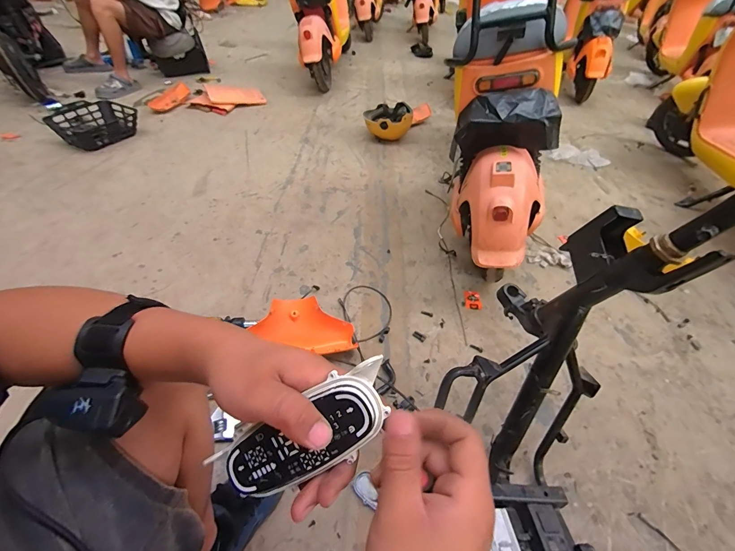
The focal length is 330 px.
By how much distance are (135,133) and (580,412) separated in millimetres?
2121

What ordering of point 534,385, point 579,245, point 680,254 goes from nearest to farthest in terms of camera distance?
1. point 680,254
2. point 579,245
3. point 534,385

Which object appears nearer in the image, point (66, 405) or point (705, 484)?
point (66, 405)

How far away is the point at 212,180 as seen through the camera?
1.422 meters

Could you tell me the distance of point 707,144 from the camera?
5.281 ft

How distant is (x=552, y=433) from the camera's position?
68.7cm

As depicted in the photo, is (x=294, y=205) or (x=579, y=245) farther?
(x=294, y=205)

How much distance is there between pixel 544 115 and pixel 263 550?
3.687 ft

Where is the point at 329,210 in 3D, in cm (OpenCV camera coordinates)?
(-15.7, -26.6, 135.0)

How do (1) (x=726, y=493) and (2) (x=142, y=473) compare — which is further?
(1) (x=726, y=493)

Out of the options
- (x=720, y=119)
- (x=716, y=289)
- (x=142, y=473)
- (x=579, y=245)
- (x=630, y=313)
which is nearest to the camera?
(x=142, y=473)

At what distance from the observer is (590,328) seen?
1.041 metres

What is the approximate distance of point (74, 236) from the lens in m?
1.095

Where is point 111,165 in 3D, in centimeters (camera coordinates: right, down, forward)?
(-111.1, -47.6, 142.8)

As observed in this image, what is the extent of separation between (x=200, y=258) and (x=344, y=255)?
48.4cm

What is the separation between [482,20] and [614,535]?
3.841 feet

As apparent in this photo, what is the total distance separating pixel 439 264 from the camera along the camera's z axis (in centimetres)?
117.7

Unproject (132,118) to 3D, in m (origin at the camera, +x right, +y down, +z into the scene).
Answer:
(-1.123, -0.748, 1.569)

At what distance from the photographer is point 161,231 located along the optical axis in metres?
1.174

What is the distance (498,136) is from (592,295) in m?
0.566

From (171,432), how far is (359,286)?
2.498 ft

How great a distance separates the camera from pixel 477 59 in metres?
0.860

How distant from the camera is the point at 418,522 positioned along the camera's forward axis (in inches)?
7.29
